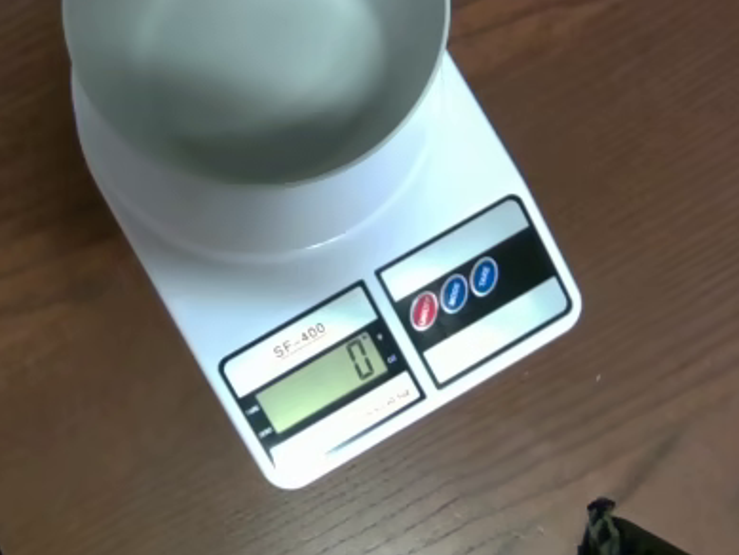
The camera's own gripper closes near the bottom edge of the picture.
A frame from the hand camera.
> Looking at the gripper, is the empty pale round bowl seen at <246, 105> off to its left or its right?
Left.
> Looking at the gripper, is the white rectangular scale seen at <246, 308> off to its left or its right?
Left.
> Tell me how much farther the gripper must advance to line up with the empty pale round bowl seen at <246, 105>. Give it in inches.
6.8 in more.
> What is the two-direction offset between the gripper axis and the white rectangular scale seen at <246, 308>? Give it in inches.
It's 0.7 in left and 1.1 in down in the gripper's frame.
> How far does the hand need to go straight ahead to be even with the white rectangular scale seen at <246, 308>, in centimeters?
15.5 cm in the pointing direction.
